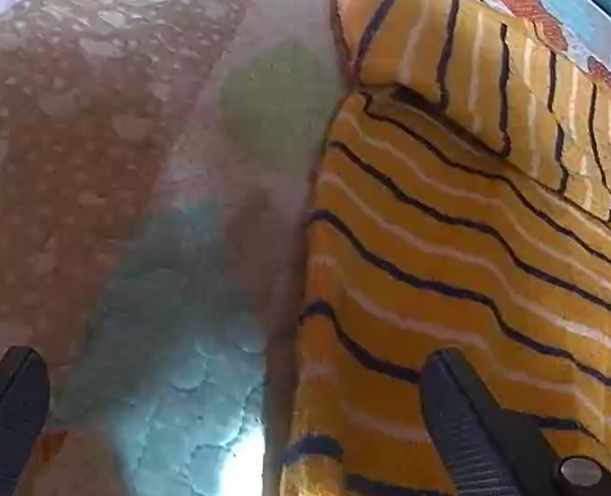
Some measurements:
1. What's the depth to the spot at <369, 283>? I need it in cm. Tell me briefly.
Measured from the camera, the spot at <369, 283> is 19.6 cm away.
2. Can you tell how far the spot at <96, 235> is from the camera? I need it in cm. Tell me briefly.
The camera is separated from the spot at <96, 235> by 16.1 cm.
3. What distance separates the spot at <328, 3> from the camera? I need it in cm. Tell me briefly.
The spot at <328, 3> has a depth from the camera of 31.4 cm.
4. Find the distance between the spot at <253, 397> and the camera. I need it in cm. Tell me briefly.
The z-distance from the camera to the spot at <253, 397> is 15.9 cm.
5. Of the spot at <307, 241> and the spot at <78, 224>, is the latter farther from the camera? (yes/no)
no
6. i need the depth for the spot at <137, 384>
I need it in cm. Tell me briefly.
The spot at <137, 384> has a depth from the camera of 14.3 cm.
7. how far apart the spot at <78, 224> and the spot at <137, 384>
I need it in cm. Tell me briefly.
The distance from the spot at <78, 224> to the spot at <137, 384> is 5.2 cm.
